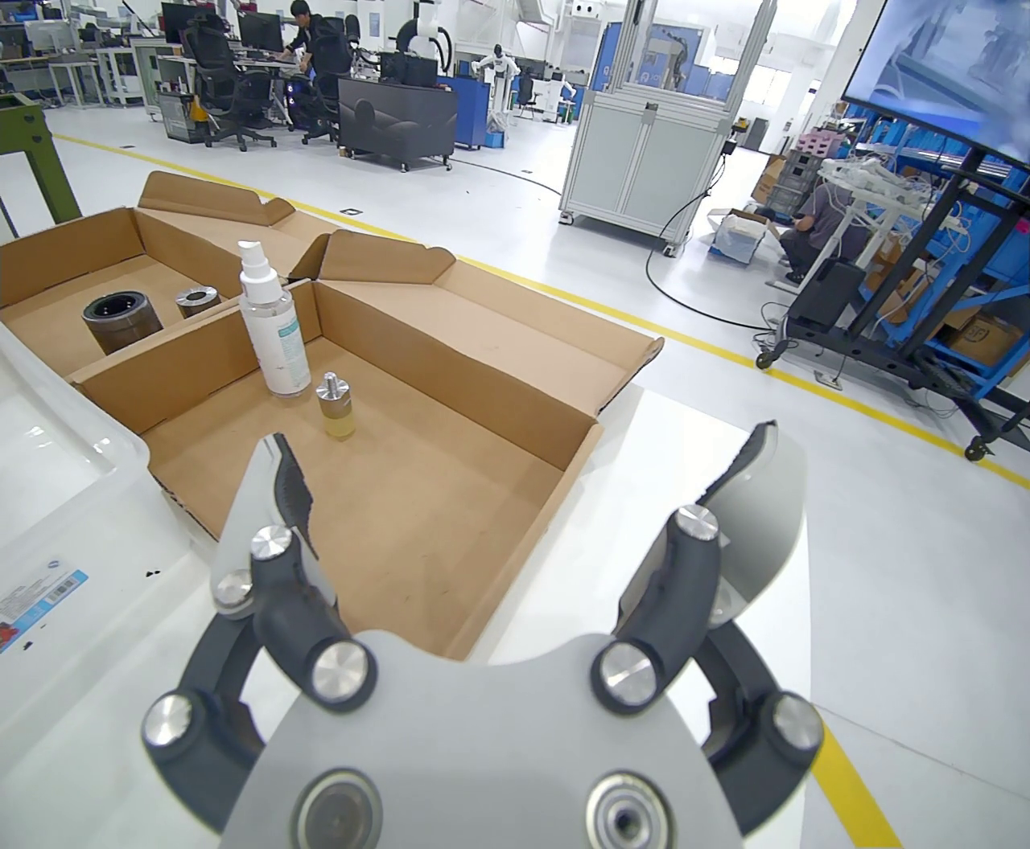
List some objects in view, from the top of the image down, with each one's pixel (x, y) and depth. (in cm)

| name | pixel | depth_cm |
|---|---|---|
| large monitor | [175, 17] | 284.2 |
| large monitor | [258, 30] | 332.6 |
| black office chair | [331, 60] | 330.9 |
| blue cabinet | [473, 95] | 406.8 |
| black office chair | [236, 100] | 324.7 |
| black rolling stand | [405, 124] | 314.4 |
| brown cardboard box | [771, 171] | 337.7 |
| dark metal cylinder | [191, 301] | 37.1 |
| white spray bottle | [268, 311] | 30.5 |
| dark metal cylinder | [117, 321] | 31.0 |
| small metal-capped bottle | [333, 394] | 31.3 |
| brown cardboard box | [478, 395] | 36.0 |

